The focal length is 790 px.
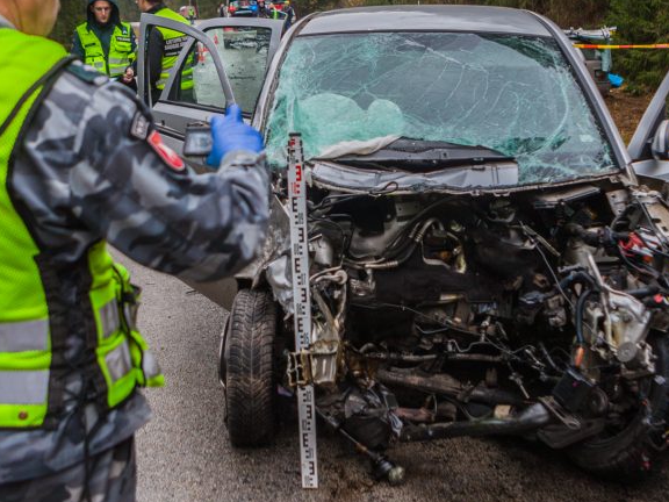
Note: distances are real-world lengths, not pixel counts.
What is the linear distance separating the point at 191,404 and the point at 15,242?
2849 mm

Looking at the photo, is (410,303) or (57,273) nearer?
(57,273)

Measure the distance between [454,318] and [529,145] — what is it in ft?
3.09

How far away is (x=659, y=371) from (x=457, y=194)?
1028 millimetres

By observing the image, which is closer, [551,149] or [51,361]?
[51,361]

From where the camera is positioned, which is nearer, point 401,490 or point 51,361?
point 51,361

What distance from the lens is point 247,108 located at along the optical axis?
6.25 metres

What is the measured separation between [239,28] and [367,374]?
2969 mm

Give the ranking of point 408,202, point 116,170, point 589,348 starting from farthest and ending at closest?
point 408,202
point 589,348
point 116,170

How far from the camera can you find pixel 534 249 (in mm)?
3333

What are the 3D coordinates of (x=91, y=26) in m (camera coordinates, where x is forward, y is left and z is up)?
(7.44, 2.31, 2.14)

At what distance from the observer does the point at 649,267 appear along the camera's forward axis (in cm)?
307

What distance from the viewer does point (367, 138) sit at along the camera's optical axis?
3777 mm

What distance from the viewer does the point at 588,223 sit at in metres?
3.49

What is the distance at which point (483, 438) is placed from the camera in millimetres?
3716

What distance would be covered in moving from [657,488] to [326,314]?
1.54 m

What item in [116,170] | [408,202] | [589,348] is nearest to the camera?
[116,170]

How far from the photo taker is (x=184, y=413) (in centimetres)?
399

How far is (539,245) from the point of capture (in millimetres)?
3407

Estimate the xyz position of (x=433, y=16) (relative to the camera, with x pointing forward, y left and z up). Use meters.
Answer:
(4.49, -0.58, 1.36)

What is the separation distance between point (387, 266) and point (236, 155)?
6.11ft

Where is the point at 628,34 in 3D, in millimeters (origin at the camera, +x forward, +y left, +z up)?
(14909, -5714, 4200)

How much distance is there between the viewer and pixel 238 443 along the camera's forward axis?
3.54m
